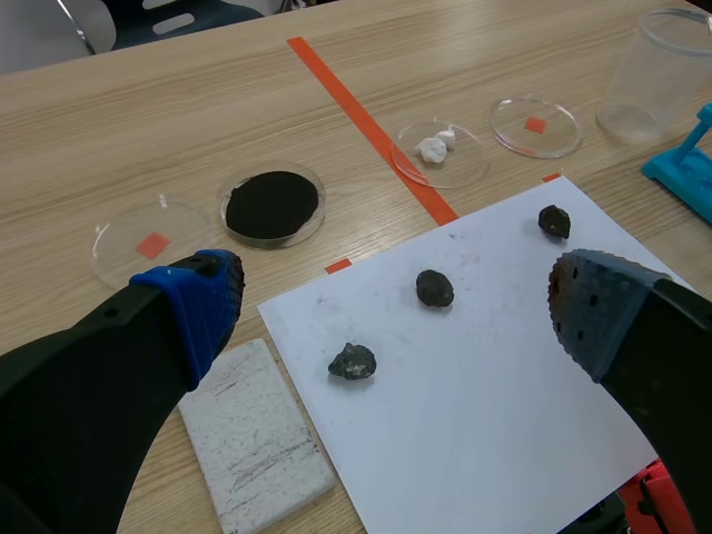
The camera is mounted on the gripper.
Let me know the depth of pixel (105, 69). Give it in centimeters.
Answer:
46.9 cm, roughly.
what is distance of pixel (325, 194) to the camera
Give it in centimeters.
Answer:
Approximately 37.3 cm.
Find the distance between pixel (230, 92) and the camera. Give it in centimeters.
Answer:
Roughly 45.2 cm from the viewpoint.
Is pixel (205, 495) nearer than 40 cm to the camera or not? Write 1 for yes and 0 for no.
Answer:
1
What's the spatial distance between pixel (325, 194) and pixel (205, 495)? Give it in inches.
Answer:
It comes to 9.4 in.
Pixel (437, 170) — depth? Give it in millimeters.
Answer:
It's about 395 mm away.
